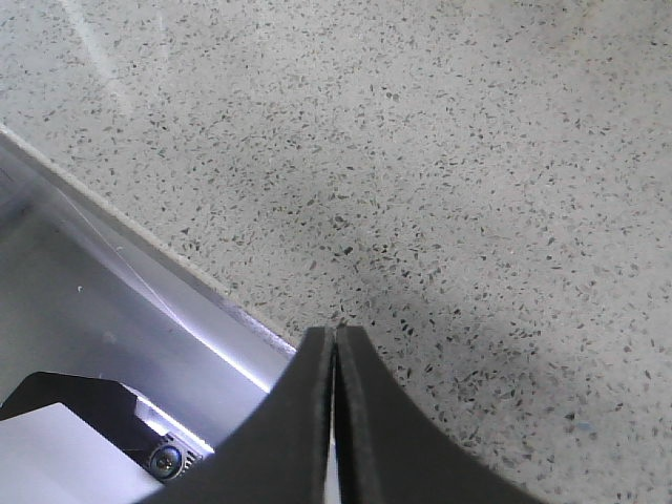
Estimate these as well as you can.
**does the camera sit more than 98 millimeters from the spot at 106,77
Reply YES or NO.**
YES

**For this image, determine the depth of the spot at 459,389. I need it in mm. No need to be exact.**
About 185 millimeters

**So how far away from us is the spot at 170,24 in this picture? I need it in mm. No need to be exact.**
About 257 millimeters

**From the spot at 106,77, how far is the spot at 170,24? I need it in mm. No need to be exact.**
About 42 millimeters

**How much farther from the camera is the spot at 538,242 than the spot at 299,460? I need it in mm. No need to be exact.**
About 145 millimeters

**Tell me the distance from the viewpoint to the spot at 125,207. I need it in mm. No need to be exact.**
About 212 millimeters

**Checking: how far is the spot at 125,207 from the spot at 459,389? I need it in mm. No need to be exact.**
About 148 millimeters

